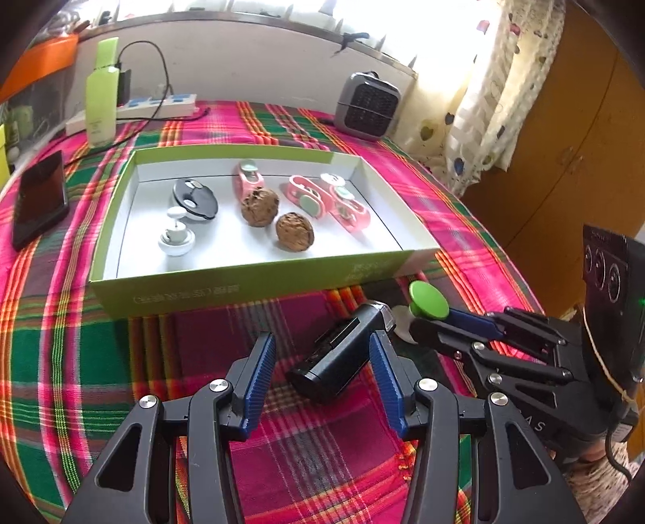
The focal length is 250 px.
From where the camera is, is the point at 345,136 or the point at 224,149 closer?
the point at 224,149

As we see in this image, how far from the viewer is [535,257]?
73.5 cm

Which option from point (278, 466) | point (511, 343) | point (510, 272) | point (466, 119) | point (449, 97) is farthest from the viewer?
point (449, 97)

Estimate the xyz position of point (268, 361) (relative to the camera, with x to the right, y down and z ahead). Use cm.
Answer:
(-2.4, 3.8, 10.2)

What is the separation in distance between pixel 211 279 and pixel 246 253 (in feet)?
0.185

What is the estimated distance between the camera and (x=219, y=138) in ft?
0.880

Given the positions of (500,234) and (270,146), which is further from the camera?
(500,234)

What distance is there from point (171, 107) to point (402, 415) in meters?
0.461

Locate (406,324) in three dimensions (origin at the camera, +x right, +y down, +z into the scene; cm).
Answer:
(6.2, 3.7, 17.3)

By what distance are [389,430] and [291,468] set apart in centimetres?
6.0

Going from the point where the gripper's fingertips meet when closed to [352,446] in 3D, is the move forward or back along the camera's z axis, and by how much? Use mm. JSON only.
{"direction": "back", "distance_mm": 21}

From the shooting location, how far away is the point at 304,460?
0.098 metres

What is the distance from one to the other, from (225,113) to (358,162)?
27.4cm

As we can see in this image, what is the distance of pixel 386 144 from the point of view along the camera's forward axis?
483 millimetres

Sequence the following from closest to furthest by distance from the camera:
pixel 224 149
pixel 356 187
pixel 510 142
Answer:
1. pixel 224 149
2. pixel 356 187
3. pixel 510 142

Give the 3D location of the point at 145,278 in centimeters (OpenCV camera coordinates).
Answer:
(-8.3, 0.2, 9.5)

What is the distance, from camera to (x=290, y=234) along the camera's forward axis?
16.5cm

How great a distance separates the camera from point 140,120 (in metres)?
0.260

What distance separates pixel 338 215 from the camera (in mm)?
224

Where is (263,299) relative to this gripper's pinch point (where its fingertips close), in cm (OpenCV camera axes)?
(-3.6, -1.9, 1.8)

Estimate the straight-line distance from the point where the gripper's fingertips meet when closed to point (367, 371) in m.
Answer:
0.039

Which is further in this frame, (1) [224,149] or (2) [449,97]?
(2) [449,97]

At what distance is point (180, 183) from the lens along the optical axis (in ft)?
0.515

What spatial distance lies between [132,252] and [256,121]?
323 millimetres

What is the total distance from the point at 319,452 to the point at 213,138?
343 mm

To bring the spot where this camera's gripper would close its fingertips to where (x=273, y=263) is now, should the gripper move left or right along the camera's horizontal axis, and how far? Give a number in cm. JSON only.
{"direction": "left", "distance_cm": 2.4}

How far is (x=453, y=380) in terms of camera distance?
0.155 meters
